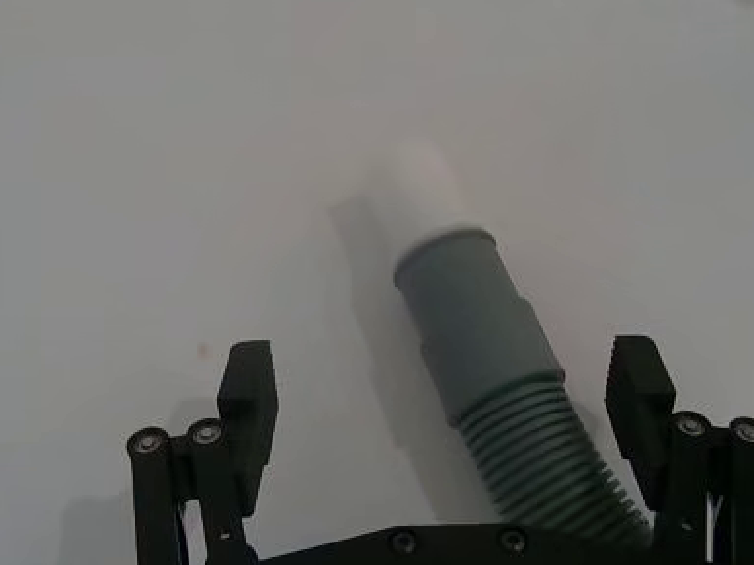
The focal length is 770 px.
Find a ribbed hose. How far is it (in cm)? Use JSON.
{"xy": [547, 479], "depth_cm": 16.2}
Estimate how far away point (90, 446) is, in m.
0.20
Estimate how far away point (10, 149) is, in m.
0.24
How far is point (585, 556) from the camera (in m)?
0.12
